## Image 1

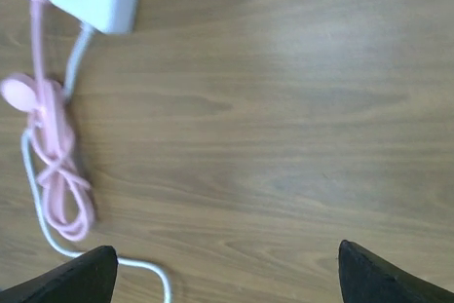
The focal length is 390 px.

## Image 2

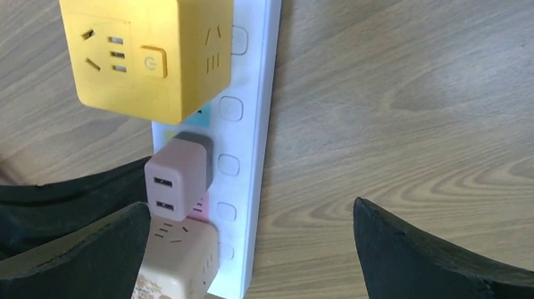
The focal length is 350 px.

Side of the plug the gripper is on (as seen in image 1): right
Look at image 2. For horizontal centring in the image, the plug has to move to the right.
